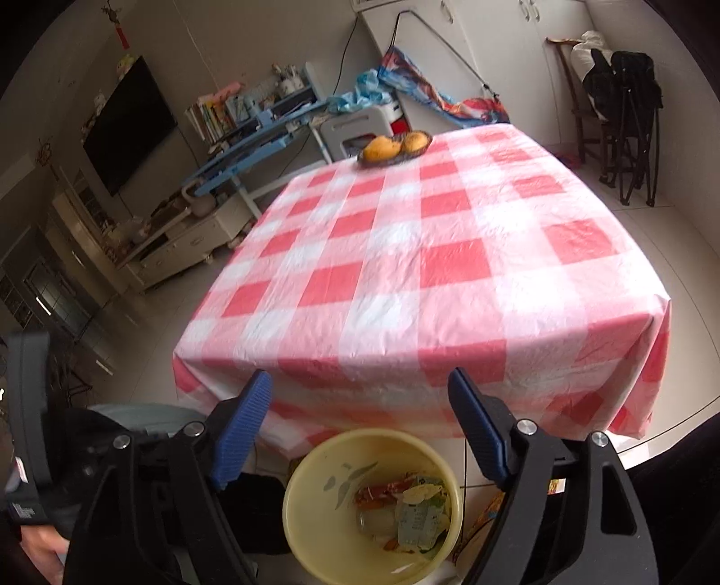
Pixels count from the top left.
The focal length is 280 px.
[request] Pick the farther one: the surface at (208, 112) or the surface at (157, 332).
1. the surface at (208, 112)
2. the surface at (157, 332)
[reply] 2
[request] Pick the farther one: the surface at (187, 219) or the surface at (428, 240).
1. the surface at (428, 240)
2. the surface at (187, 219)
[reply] 2
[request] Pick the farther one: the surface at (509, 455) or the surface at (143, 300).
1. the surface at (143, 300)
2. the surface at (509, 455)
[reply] 1
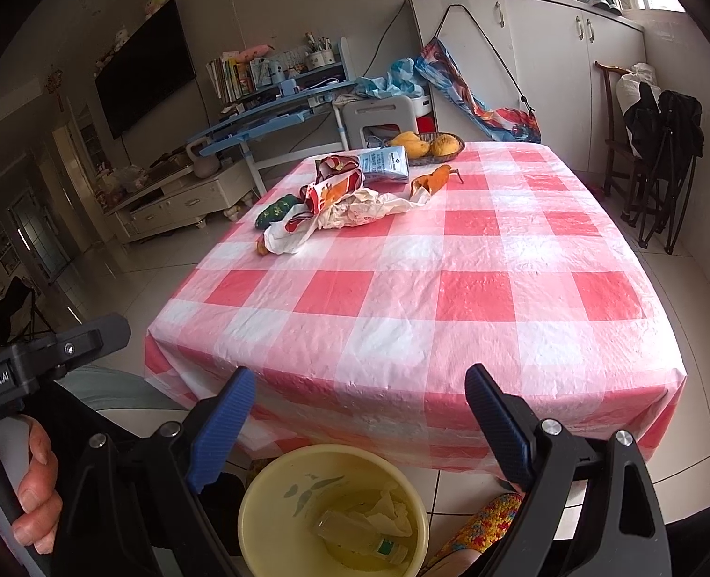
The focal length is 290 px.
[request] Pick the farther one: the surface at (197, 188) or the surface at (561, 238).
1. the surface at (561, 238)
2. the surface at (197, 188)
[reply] 2
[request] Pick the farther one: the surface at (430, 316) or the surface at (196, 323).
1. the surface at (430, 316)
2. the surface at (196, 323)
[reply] 2
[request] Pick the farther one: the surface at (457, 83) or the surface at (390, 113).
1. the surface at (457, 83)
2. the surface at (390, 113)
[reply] 2
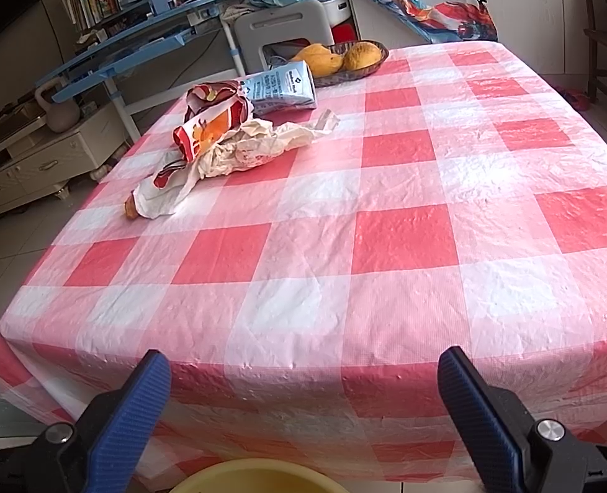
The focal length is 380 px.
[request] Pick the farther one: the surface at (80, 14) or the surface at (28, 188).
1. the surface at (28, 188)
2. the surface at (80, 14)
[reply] 1
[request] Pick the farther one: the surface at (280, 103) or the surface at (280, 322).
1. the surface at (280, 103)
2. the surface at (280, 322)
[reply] 1
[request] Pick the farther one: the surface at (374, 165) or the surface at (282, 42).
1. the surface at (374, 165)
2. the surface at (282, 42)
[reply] 2
